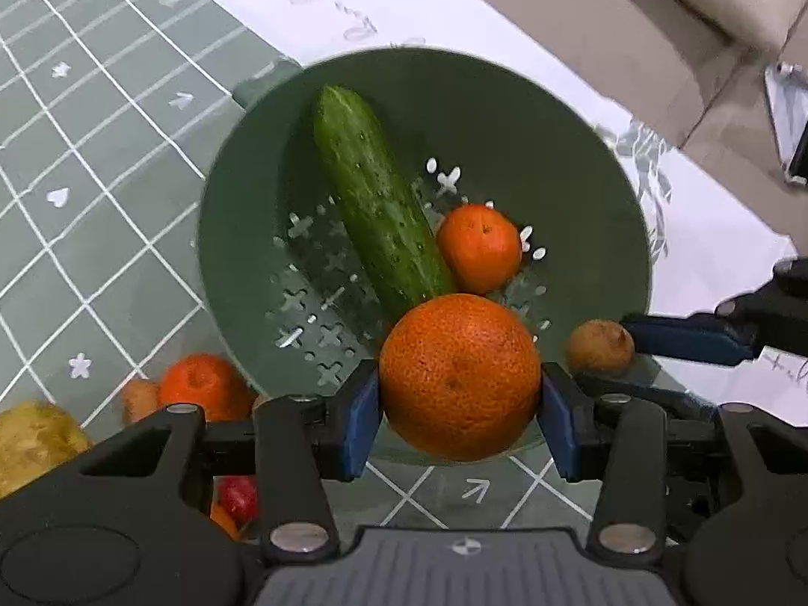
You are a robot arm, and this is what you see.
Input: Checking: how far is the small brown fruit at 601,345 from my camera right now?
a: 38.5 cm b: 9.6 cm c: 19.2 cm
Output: c
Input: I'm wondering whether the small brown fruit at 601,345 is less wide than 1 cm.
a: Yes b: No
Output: b
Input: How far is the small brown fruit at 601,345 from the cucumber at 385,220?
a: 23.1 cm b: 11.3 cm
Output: b
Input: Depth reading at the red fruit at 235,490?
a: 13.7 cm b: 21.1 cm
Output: b
